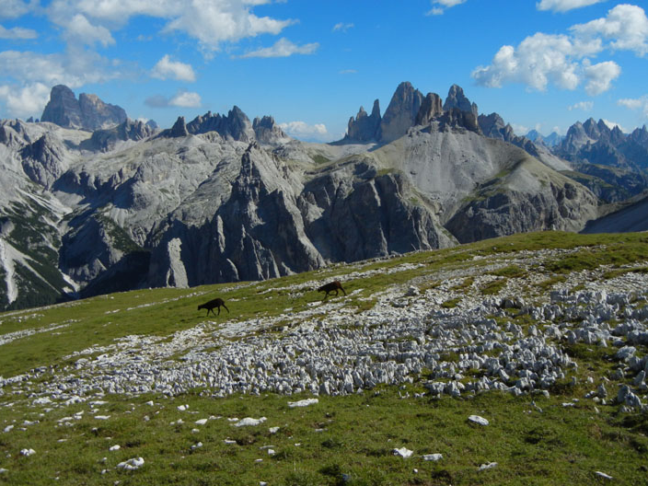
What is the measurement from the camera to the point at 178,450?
52.9 feet

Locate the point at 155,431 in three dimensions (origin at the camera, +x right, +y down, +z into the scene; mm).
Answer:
(-6830, 7651, 18090)

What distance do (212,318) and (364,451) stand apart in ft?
119

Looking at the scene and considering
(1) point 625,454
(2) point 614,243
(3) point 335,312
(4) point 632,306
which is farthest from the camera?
(2) point 614,243

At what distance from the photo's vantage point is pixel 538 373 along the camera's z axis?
18175 millimetres

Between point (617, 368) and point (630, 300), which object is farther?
point (630, 300)

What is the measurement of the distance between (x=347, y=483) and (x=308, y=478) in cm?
120

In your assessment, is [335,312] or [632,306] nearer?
[632,306]

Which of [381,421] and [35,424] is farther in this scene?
[35,424]

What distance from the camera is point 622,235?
70.2m

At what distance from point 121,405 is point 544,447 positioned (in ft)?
64.0

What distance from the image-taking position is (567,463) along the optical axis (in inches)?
488

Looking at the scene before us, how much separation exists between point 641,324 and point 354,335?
1602 centimetres

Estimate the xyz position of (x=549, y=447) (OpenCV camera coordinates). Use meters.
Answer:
(6.89, 6.28, 13.30)

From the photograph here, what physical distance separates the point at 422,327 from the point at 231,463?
53.7 feet

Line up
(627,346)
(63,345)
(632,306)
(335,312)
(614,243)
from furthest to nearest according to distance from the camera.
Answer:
(614,243) > (63,345) > (335,312) > (632,306) > (627,346)

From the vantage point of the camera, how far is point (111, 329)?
53137mm

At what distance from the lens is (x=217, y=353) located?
103 ft

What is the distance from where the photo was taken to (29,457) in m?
16.9

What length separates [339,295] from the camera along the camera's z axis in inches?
1918

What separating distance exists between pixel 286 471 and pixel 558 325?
1706 cm

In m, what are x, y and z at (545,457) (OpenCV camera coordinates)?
(6.51, 6.33, 12.78)

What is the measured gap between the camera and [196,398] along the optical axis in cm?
2272
